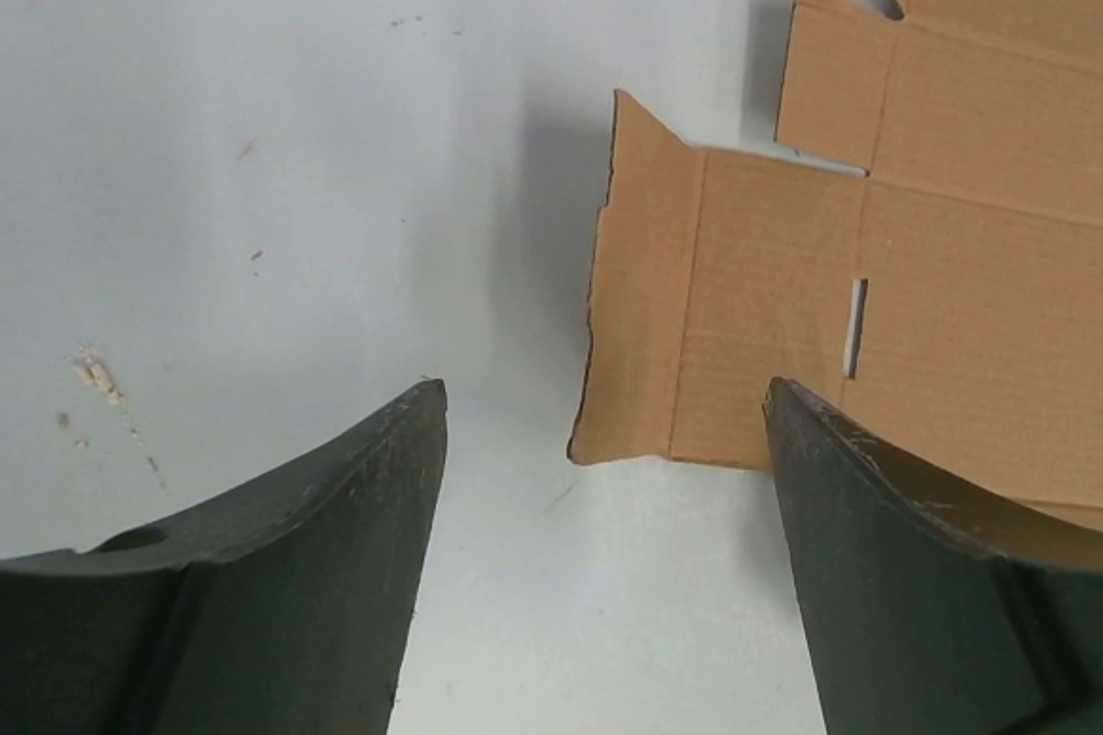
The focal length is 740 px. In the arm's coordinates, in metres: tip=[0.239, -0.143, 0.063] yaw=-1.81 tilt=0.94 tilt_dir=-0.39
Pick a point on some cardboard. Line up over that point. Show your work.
Cardboard: at (995, 298)
Spot straight below the gripper: (587, 368)
Offset right in the image ≈ 0.135 m
Offset up in the image ≈ 0.016 m
Image right, in the arm's axes = (cos(yaw), sin(yaw)) = (cos(-1.81), sin(-1.81)) = (-0.237, -0.972)
Image up, in the arm's axes = (-sin(yaw), cos(yaw)) = (0.972, -0.237)
Move = offset right × image right + offset up × image up = 0.135 × (-0.237, -0.972) + 0.016 × (0.972, -0.237) = (-0.016, -0.135) m
New position = tip + move = (0.239, -0.143) + (-0.016, -0.135) = (0.223, -0.278) m
Distance to move = √((-0.016)² + (-0.135)²) = 0.136 m
Already lined up (within 0.02 m)? 0.136 ≥ 0.02, so no
